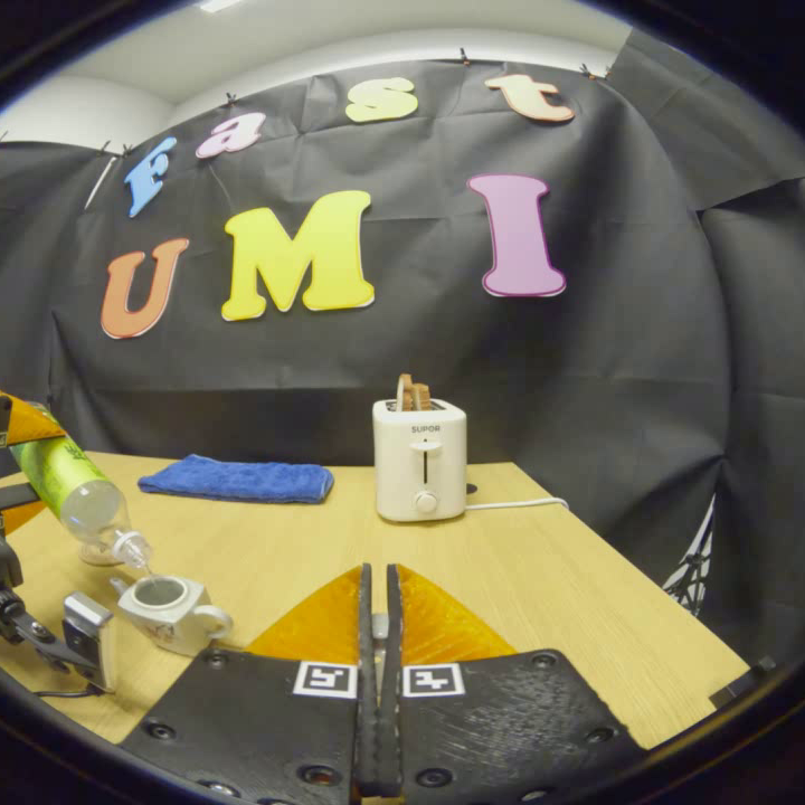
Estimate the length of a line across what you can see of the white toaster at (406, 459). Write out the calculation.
Real size ≈ 12.1 cm
Edges: (374, 461), (465, 458)
Apparent size = √((465 - 374)² + (461 - 458)²) = 91 px
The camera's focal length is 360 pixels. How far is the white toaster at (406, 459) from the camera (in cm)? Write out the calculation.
Depth = focal length · real size / apparent size = 360 · 12.1 / 91 = 47.9 cm
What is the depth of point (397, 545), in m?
0.407
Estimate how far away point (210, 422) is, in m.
0.742
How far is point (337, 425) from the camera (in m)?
0.713
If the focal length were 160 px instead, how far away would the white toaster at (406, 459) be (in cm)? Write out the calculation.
Depth = focal length · real size / apparent size = 160 · 12.1 / 91 = 21.3 cm
